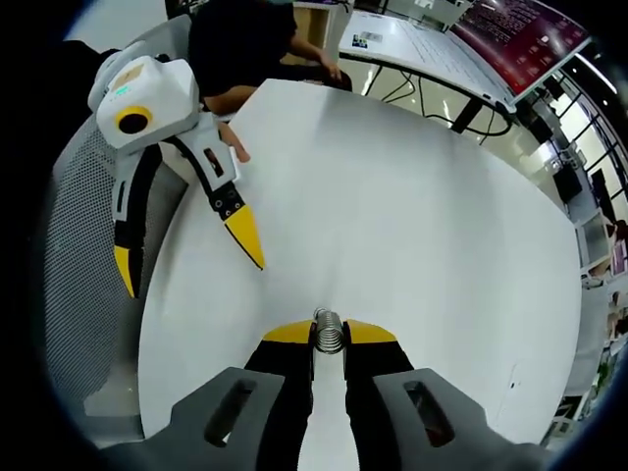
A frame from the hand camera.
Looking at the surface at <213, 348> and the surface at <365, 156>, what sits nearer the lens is the surface at <213, 348>.
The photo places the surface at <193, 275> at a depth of 192 mm.
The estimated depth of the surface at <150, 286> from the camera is 179 mm.
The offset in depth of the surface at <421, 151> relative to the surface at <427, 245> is 56 mm.
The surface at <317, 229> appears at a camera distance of 224 mm.
